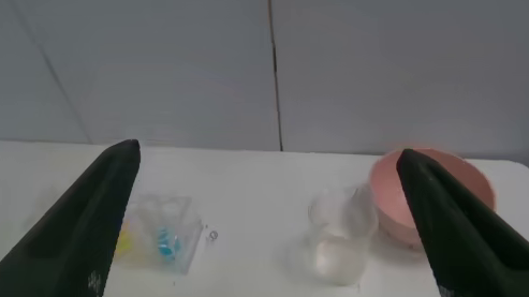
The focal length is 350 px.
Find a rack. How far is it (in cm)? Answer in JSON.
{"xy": [162, 232], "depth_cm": 46.4}
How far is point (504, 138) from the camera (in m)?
0.523
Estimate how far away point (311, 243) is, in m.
0.470
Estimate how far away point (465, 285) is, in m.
0.083
